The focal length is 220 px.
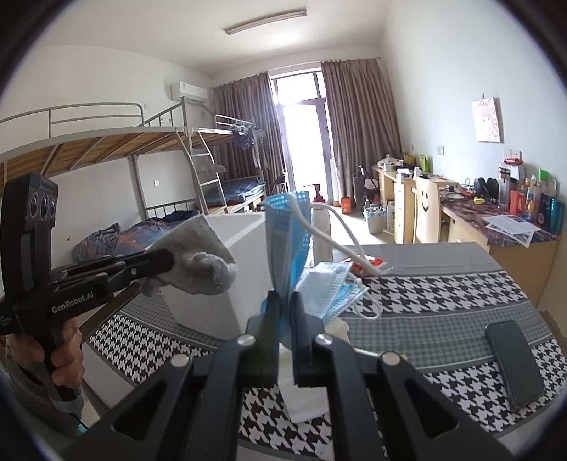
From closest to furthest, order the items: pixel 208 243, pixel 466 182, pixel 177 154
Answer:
pixel 208 243, pixel 466 182, pixel 177 154

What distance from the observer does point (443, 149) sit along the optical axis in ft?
5.134

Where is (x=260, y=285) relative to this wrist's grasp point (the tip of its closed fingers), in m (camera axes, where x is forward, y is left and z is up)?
(0.212, 0.038, -0.034)

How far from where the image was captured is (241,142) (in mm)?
2848

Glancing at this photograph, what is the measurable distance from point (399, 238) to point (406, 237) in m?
0.156

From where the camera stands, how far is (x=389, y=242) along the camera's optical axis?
2.223 m

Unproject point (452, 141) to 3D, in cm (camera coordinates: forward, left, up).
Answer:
(133.8, -150.2, 89.3)

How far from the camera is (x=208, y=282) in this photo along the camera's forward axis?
5.84 inches

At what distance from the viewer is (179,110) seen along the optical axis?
8.952 feet

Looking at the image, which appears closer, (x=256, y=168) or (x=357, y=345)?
(x=357, y=345)

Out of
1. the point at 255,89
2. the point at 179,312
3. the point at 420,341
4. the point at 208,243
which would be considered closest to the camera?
the point at 208,243

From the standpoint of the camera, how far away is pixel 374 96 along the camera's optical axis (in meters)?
2.865

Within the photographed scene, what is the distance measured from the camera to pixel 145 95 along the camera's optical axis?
208.8 centimetres

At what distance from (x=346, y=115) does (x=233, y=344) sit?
390.6 cm

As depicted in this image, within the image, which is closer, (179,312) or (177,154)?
(179,312)

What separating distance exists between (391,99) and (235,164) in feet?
10.350

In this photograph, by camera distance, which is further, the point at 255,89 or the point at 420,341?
the point at 255,89

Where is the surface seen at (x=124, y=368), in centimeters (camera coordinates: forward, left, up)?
(24.7, 27.2, -21.5)

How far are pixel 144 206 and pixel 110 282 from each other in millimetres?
2811

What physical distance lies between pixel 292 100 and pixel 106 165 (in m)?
3.248

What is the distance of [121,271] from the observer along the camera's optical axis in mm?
125

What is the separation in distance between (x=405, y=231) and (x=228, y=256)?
1.914 m

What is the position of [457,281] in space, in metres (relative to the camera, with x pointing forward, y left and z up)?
(0.341, -0.363, -0.083)

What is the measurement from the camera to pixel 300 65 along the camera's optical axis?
9.769 feet

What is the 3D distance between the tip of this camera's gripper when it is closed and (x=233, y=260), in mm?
64

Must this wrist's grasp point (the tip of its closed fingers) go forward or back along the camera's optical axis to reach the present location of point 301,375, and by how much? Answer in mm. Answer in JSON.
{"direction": "back", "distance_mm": 63}

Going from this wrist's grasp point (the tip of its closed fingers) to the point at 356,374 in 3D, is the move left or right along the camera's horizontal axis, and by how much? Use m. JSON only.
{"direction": "right", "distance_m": 0.022}
